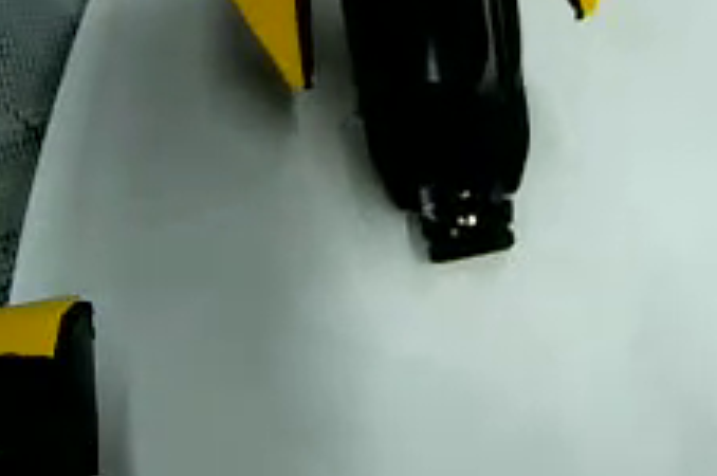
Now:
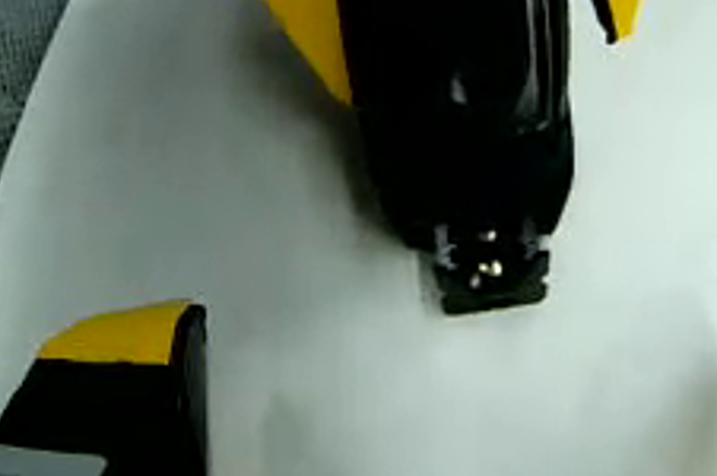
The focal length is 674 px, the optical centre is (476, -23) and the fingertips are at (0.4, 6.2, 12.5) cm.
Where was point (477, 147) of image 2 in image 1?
[452, 116]
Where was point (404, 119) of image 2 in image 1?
[389, 96]
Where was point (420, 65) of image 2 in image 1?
[400, 51]
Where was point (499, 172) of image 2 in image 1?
[471, 136]
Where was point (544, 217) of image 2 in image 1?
[508, 178]
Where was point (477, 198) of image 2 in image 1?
[456, 160]
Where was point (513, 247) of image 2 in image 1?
[485, 204]
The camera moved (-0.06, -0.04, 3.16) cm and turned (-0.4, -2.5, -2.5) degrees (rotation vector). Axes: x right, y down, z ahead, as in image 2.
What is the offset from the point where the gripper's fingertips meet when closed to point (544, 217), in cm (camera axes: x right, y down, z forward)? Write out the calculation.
In image 1: (508, 178)
Lens distortion: too large to triangulate
Estimated depth: about 14.3 cm
Right of the camera: about 1.5 cm
Down from the camera: about 5.3 cm
Offset = (right, down, depth) - fingertips = (1.5, 5.3, 14.3) - (0.4, 6.2, 12.5) = (1.1, -0.9, 1.8) cm
Between the fingers? no
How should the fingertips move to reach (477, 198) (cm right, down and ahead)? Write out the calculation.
In image 1: (456, 160)
Lens distortion: small
Without the rotation = (456, 160) rotated by (0.4, 2.5, 2.5) degrees = (478, 154)
Shift in y = 154 - 198 = -44 px
Pixels from centre = 154 - (-23) = 177 px
Depth = (focal length * move down - pixels from centre * move ahead) / shift = (674 * (-0.04) - 177 * 3.16) / (-44) = (-26.96 - 559.32) / (-44) = -586.28 / (-44) = 13.3 cm
Right of the camera = (x - centre x) * depth / focal length = (477 - 476) * 13.3 / 674 = 0.0 cm
Down from the camera = (y - centre y) * depth / focal length = (198 - (-23)) * 13.3 / 674 = 4.4 cm
Offset = (right, down, depth) - fingertips = (0.0, 4.4, 13.3) - (0.4, 6.2, 12.5) = (-0.4, -1.8, 0.8) cm
Between the fingers? maybe
